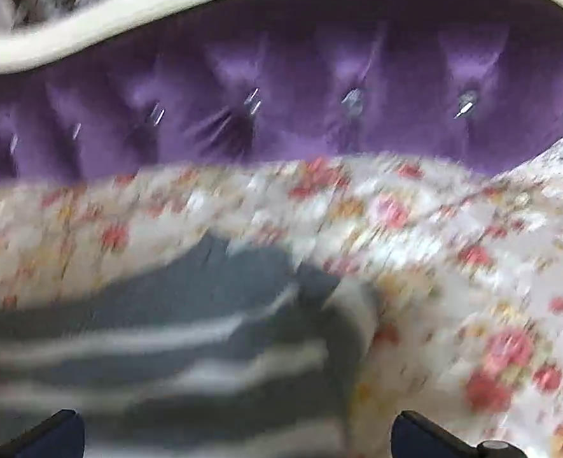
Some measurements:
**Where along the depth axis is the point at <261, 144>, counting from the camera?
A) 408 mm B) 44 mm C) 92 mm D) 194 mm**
A) 408 mm

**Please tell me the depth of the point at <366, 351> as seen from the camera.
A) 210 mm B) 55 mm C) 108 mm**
A) 210 mm

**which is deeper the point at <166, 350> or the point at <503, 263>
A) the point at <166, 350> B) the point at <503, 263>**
B) the point at <503, 263>

